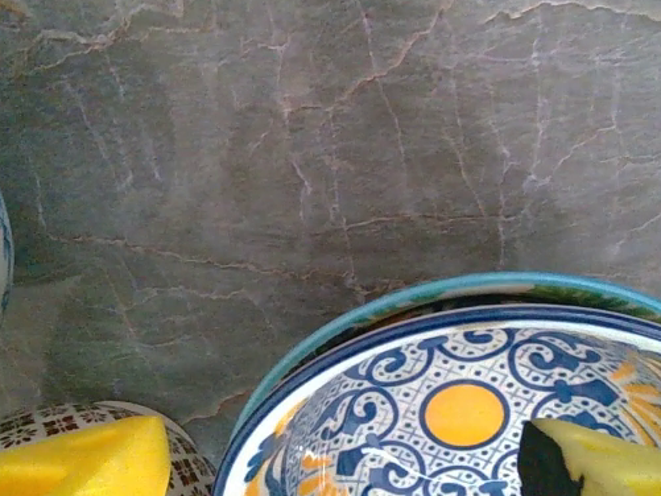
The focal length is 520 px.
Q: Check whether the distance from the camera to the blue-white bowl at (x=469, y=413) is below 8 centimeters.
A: No.
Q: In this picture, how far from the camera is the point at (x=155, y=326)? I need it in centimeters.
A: Roughly 16.6 centimeters.
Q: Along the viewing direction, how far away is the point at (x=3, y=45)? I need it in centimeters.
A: Roughly 13.4 centimeters.
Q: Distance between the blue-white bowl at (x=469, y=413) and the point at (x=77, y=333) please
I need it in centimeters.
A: Roughly 12.6 centimeters.
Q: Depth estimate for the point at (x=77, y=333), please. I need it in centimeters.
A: Roughly 16.9 centimeters.
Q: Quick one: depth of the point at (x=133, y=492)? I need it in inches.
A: Roughly 3.2 inches.
